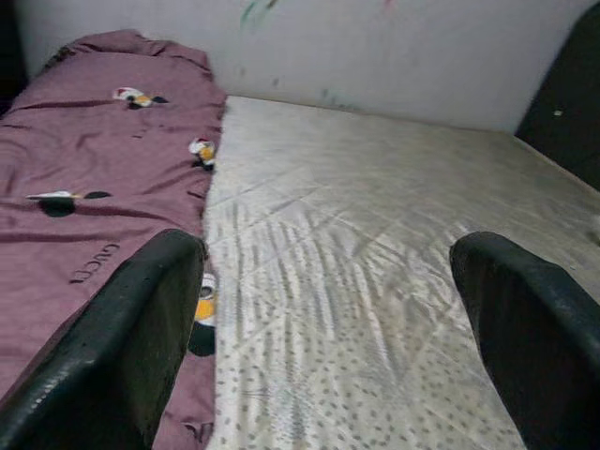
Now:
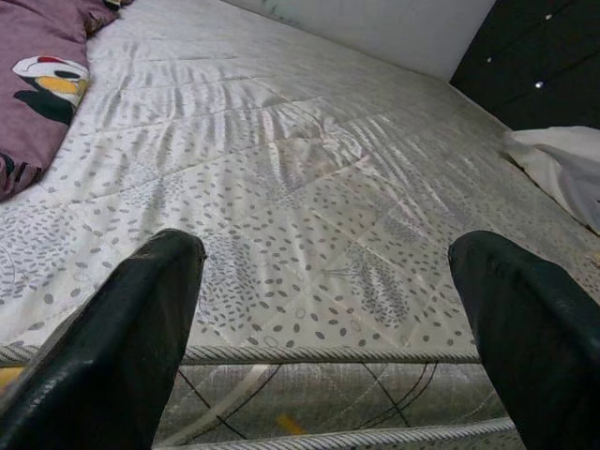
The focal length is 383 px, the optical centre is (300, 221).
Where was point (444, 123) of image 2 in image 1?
[521, 207]
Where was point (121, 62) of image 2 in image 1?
[230, 240]
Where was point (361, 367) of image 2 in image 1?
out of view
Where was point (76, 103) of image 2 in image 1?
[215, 323]
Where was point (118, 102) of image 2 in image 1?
[241, 301]
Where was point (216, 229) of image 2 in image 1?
out of view
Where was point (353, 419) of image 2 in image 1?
out of view
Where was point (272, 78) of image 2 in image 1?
[351, 207]
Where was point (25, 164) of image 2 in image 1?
[203, 425]
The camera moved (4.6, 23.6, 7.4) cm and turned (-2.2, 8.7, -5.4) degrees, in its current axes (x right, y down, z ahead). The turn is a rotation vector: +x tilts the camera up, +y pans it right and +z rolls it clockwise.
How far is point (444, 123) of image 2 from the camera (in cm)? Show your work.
Same point in image 1: (521, 207)
Lens distortion: small
With the camera's turn undone = (521, 207) rotated by (2.2, -8.7, 5.4) degrees = (450, 211)
Disparity in y = 211 - 123 = 88 px
Pixels from centre = 211 - 221 = -10 px
Depth = (focal length · move down - pixels from centre · move ahead) / disparity = (383 · 23.6 - (-10) · 7.4) / 88 = (9038.8 - (-74)) / 88 = 9112.8 / 88 = 103.6 cm
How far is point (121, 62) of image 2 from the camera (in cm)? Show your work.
Same point in image 1: (230, 240)
Lens distortion: small
With the camera's turn undone = (230, 240) rotated by (2.2, -8.7, 5.4) degrees = (167, 216)
Disparity in y = 216 - 62 = 154 px
Pixels from centre = 216 - 221 = -5 px
Depth = (focal length · move down - pixels from centre · move ahead) / disparity = (383 · 23.6 - (-5) · 7.4) / 154 = (9038.8 - (-37)) / 154 = 9075.8 / 154 = 58.9 cm
